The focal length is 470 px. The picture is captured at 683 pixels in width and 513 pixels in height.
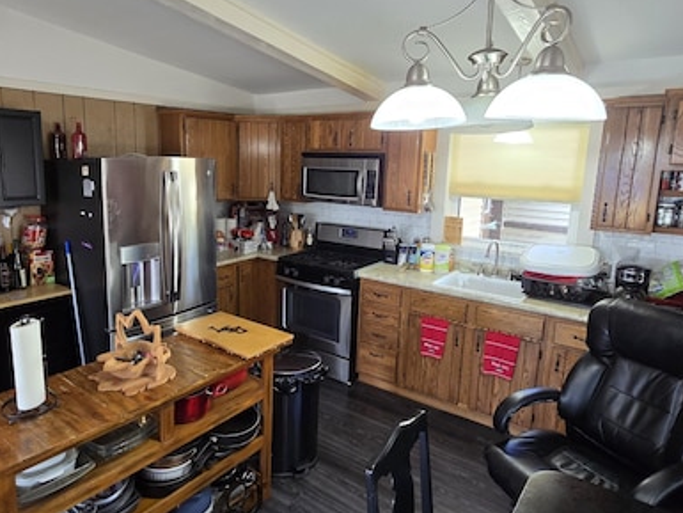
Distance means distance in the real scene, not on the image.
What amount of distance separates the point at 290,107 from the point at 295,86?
1.01 feet

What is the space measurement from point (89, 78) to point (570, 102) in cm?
352

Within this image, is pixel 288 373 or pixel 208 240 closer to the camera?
pixel 288 373

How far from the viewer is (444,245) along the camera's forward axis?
3.92 metres

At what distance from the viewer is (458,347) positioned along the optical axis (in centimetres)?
346

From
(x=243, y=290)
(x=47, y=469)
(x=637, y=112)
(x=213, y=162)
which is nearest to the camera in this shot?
(x=47, y=469)

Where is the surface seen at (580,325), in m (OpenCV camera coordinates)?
(1.40, 0.40, 3.00)

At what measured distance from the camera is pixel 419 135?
371cm

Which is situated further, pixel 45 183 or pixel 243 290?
pixel 243 290

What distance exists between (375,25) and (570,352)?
230cm

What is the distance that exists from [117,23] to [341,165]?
6.60ft

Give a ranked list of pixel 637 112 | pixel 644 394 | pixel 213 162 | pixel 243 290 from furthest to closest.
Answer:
pixel 243 290
pixel 213 162
pixel 637 112
pixel 644 394

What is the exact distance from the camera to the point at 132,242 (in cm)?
305

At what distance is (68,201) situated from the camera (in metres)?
3.12

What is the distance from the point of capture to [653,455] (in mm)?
2174

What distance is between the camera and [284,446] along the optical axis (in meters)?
2.71

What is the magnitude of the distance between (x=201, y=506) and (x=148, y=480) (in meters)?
0.32

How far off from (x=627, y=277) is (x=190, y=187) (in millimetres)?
2974

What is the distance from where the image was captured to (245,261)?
4.31m

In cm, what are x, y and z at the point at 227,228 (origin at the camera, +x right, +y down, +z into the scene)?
(-116, -29, 463)

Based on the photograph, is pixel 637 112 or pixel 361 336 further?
pixel 361 336

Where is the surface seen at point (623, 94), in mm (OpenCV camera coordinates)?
(1783, -1044, 3220)

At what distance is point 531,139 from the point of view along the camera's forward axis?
11.5 feet
